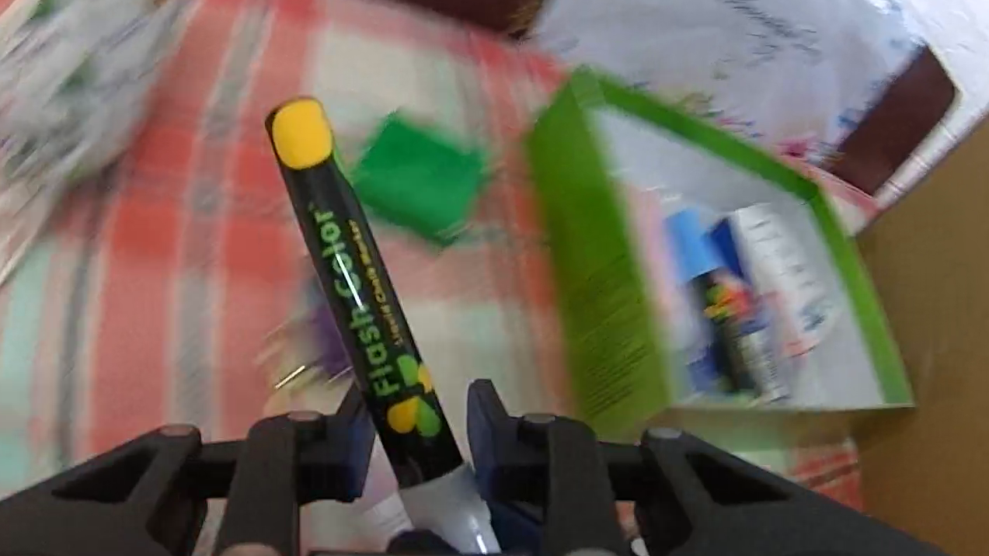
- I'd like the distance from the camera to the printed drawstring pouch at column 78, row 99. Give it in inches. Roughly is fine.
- 8 in.
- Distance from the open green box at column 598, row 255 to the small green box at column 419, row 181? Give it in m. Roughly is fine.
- Looks like 0.09 m.
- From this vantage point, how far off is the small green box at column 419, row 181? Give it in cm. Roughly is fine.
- About 28 cm.
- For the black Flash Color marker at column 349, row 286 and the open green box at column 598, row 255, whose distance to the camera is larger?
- Farther: the open green box
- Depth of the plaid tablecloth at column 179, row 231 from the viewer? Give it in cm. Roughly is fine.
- Estimated at 23 cm.
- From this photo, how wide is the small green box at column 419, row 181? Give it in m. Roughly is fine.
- About 0.06 m, judging by the image.
